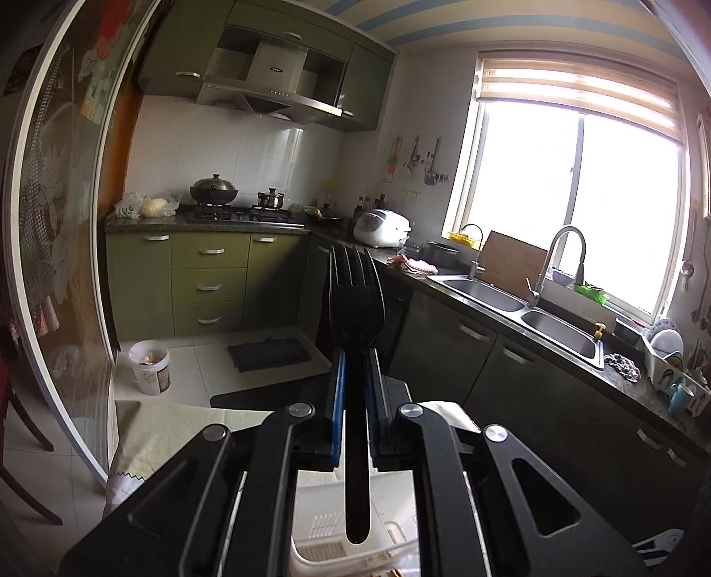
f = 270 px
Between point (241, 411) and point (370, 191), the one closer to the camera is point (241, 411).
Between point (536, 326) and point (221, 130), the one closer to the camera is point (536, 326).
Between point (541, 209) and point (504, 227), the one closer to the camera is point (541, 209).
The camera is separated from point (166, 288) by 1.3 metres.
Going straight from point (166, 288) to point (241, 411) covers 1.3 metres.
